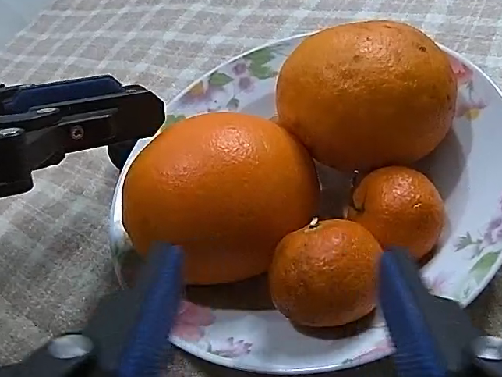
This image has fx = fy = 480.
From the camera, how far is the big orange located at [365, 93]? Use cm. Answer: 16.6
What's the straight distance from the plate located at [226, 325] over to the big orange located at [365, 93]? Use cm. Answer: 9.6
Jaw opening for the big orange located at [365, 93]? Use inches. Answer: 2.8
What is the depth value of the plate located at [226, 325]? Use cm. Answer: 16.3
